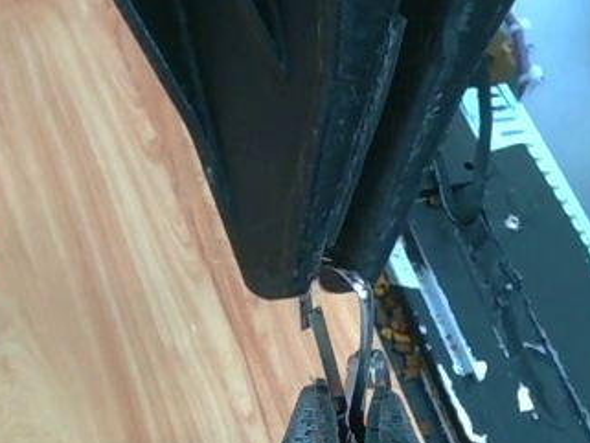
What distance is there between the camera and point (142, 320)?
377 mm

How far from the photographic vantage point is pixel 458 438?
1.221 ft

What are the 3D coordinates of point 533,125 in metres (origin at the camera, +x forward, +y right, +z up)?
(0.494, 0.149, 0.059)

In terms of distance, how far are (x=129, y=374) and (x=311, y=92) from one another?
28.3 centimetres

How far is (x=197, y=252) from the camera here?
0.404 m

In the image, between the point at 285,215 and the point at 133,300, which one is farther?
the point at 133,300

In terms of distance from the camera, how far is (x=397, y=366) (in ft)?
1.313

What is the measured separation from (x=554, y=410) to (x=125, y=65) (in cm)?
30.0

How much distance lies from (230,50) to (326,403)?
2.35 inches

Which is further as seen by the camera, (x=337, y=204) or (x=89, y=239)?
(x=89, y=239)

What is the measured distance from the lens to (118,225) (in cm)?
40.6

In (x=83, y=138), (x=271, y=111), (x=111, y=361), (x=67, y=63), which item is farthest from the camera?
(x=67, y=63)

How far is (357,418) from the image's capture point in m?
0.128

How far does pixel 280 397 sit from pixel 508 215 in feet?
0.569

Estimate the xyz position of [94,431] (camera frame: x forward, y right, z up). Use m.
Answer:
(0.343, -0.086, -0.091)

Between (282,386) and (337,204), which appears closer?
(337,204)

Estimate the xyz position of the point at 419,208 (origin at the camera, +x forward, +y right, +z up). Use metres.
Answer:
(0.442, 0.070, 0.007)

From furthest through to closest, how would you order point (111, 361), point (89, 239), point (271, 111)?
point (89, 239) > point (111, 361) > point (271, 111)

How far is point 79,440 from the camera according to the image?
33.9 centimetres

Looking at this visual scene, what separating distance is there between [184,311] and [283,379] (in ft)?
0.189

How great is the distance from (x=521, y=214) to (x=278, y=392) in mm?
180

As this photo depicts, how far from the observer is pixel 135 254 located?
1.304ft

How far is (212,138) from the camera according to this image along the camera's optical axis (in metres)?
0.125
